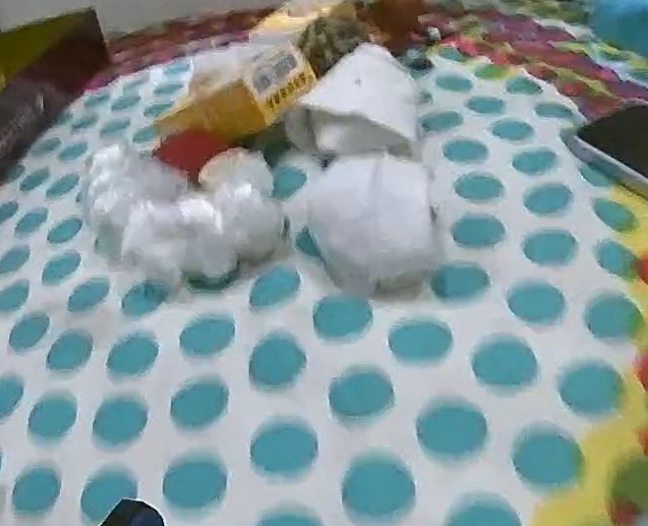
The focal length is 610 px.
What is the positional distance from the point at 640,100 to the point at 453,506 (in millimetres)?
297

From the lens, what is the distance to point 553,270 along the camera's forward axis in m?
0.244

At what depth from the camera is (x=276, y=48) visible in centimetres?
31.8

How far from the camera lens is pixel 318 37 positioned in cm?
35.5

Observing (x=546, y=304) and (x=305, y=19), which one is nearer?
(x=546, y=304)

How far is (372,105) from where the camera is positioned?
30.2 centimetres

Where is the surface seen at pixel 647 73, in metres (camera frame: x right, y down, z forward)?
(0.223, -0.142, 0.372)

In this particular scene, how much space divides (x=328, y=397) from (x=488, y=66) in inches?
11.02

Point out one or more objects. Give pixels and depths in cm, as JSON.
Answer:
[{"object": "polka-dot cloth", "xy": [324, 430], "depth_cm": 20.6}]

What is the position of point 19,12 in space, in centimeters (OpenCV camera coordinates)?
(-35.5, -29.0, 58.7)

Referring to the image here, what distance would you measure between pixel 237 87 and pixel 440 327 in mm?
162

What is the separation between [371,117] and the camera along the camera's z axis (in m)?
0.300

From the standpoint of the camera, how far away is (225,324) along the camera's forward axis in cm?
25.2

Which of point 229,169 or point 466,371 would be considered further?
point 229,169

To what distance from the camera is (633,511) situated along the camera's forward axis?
0.162m

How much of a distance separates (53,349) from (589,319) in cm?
23.4

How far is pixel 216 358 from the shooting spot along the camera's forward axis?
0.785 feet

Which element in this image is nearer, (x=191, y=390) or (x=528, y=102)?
(x=191, y=390)
